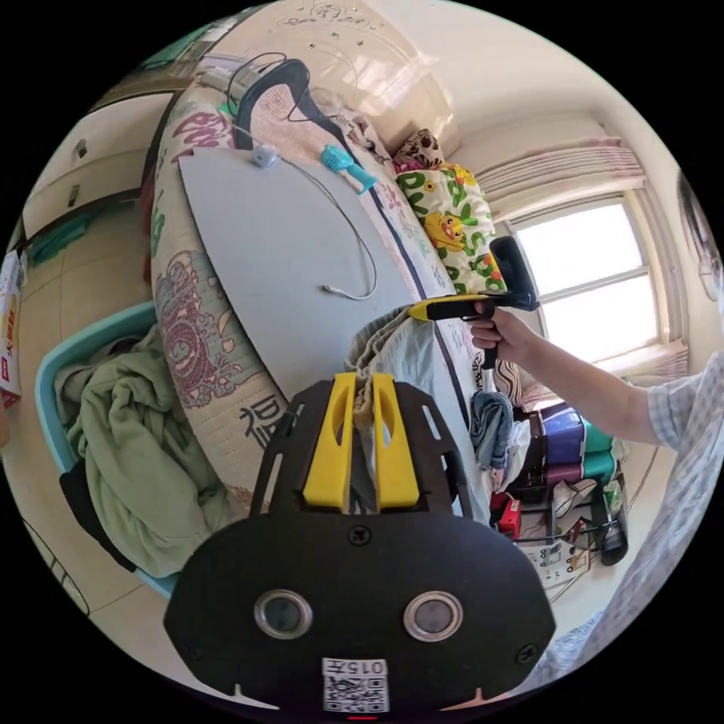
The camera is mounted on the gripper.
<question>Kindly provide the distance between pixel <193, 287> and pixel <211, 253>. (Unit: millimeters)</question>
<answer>About 45 mm.</answer>
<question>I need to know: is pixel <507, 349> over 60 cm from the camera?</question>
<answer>No.</answer>
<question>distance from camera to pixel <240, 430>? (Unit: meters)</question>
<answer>About 0.206 m.</answer>
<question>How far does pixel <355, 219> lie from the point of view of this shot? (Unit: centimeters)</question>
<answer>About 44.4 cm.</answer>
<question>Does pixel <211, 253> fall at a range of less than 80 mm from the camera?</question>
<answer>No.</answer>
